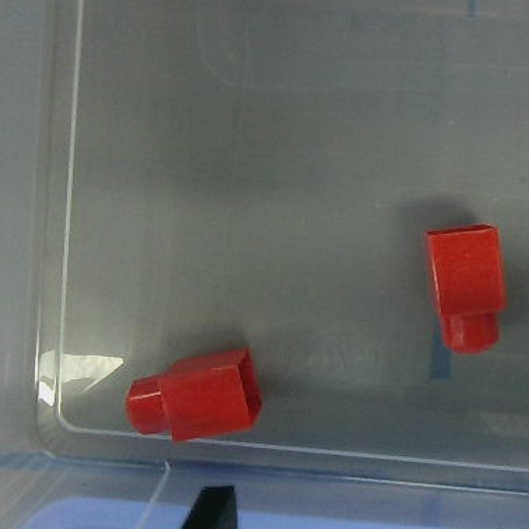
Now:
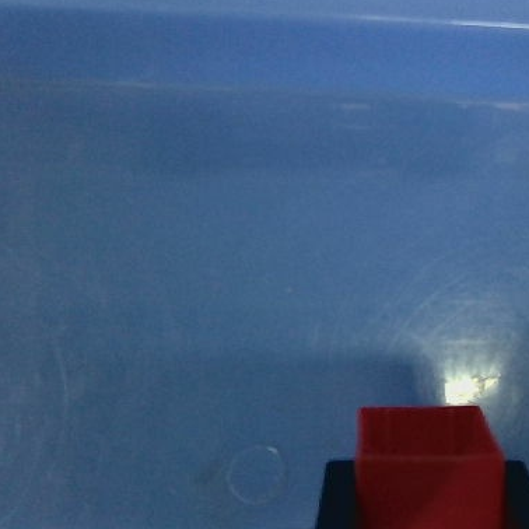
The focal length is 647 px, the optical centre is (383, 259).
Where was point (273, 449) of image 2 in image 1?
out of view
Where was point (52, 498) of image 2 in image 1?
out of view
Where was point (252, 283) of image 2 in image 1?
out of view
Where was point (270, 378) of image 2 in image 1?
out of view
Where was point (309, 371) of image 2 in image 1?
out of view
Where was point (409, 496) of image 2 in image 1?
out of view
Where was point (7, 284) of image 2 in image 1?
out of view
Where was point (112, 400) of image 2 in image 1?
out of view
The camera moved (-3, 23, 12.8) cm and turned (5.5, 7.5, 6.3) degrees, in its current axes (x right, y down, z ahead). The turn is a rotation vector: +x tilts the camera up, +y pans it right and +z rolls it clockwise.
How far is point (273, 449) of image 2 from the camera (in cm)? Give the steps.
In image 1: out of view, so can't triangulate
Estimated depth ≈ 18.3 cm
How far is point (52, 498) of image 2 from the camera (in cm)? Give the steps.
In image 1: out of view, so can't triangulate
Estimated depth ≈ 17.3 cm
